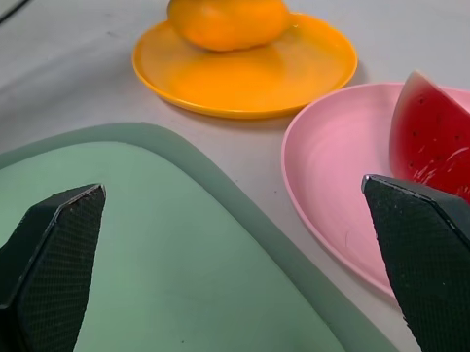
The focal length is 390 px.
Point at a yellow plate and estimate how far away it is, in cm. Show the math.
Position in the image: (271, 81)
Endpoints: (137, 74), (357, 61)
Size in the image = √((357 - 137)² + (74 - 61)²) = 220 px
Real size ≈ 18.8 cm
Depth = focal length · real size / size in the image = 390 · 18.8 / 220 = 33.3 cm
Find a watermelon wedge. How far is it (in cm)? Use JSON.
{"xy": [442, 150], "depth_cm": 20.6}
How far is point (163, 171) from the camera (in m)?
0.253
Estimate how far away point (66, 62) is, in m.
0.380
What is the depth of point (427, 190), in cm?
8.3
